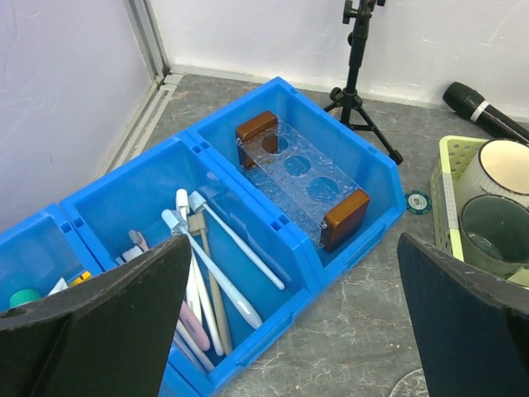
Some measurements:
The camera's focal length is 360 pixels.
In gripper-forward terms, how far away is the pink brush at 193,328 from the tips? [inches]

2.3 in

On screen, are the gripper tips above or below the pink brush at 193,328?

Above

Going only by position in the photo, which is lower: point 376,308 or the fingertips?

Point 376,308

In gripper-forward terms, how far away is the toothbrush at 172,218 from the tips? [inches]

7.0 in

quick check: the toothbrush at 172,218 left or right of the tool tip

Left

